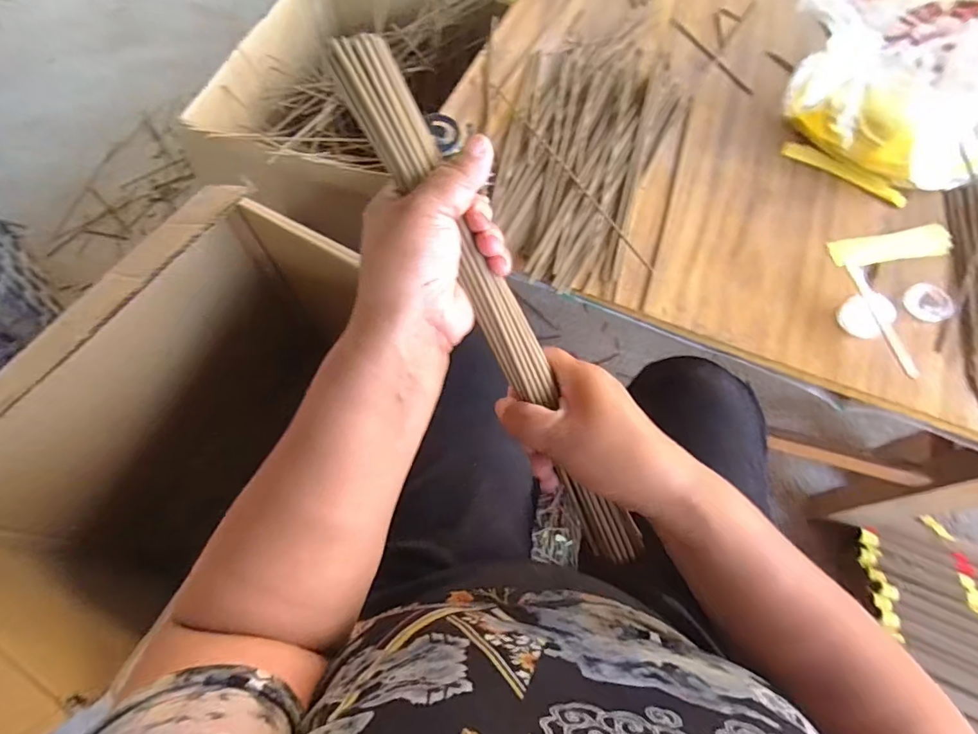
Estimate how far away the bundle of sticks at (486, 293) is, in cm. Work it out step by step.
Opposite edges: (346, 36), (620, 562)
Physical size ≈ 33.0 cm
Apparent size = √((620 - 346)² + (562 - 36)²) = 593 px
Focal length ≈ 480 px
Distance from the camera = focal length × physical size / apparent size = 480 × 33.0 / 593 = 26.7 cm
